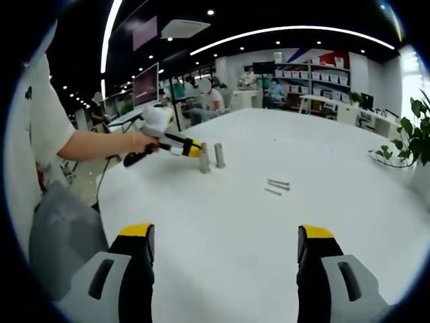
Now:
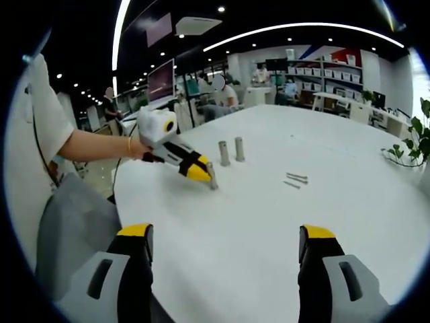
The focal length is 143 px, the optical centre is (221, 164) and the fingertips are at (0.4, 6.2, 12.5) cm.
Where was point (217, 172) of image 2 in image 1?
[197, 178]
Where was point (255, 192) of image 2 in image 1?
[235, 199]
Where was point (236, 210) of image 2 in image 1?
[216, 218]
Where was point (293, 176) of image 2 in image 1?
[274, 183]
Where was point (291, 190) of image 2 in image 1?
[273, 197]
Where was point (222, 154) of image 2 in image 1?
[201, 161]
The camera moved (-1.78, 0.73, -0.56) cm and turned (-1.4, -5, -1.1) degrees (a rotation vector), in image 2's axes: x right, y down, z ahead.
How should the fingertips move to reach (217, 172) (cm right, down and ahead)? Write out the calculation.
In image 1: (197, 178)
Lens distortion: small
Without the rotation = (197, 178) rotated by (1.4, 5, 1.1) degrees = (209, 174)
Parallax in x = 209 - 217 = -8 px, too small to triangulate
Depth by eye ≈ 35.7 cm
Right of the camera = (x - centre x) · depth / focal length = (217 - 221) · 35.7 / 143 = -1.0 cm
Down from the camera = (y - centre y) · depth / focal length = (172 - 164) · 35.7 / 143 = 2.0 cm
Offset = (right, down, depth) - fingertips = (-1.0, 2.0, 35.7) - (0.4, 6.2, 12.5) = (-1.4, -4.2, 23.2) cm
Would the fingertips close on that exact spot? no
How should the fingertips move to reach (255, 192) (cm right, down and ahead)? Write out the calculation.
In image 1: (235, 199)
Lens distortion: small
Without the rotation = (235, 199) rotated by (1.4, 5, 1.1) degrees = (247, 196)
Parallax in x = 247 - 255 = -8 px, too small to triangulate
Depth by eye ≈ 27.9 cm
Right of the camera ≈ 6.8 cm
Down from the camera ≈ 5.6 cm
Offset = (right, down, depth) - fingertips = (6.8, 5.6, 27.9) - (0.4, 6.2, 12.5) = (6.4, -0.6, 15.4) cm
Would the fingertips close on that exact spot? no
